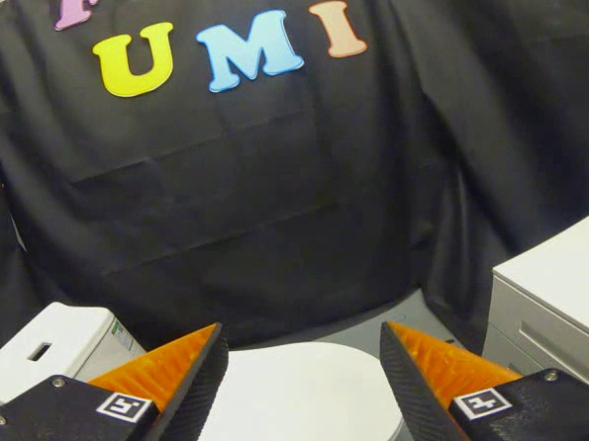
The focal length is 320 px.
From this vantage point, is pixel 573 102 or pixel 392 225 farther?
pixel 392 225

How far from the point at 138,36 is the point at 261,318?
54.12 inches

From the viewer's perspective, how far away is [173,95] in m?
1.018

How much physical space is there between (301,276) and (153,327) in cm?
65.9

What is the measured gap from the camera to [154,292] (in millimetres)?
1151

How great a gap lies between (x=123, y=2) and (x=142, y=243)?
1.138 metres

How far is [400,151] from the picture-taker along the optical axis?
46.14 inches

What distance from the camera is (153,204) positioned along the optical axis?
108.3cm

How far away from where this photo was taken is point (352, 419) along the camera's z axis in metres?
0.365

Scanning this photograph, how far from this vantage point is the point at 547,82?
1.923 feet

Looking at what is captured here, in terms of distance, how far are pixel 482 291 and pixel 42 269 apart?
162.0cm

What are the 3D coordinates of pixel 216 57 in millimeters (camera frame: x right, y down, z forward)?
(-292, -667, 1011)

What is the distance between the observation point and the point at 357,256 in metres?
1.258

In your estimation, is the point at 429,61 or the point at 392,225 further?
the point at 392,225

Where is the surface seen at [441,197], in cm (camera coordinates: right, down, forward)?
(55.9, -9.3, 114.1)

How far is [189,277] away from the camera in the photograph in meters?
1.164

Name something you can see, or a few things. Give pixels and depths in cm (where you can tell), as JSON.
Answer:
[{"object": "white box-shaped tank", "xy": [50, 351]}, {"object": "white toilet lid", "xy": [292, 409], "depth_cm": 41.1}]

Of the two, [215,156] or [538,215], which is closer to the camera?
[538,215]
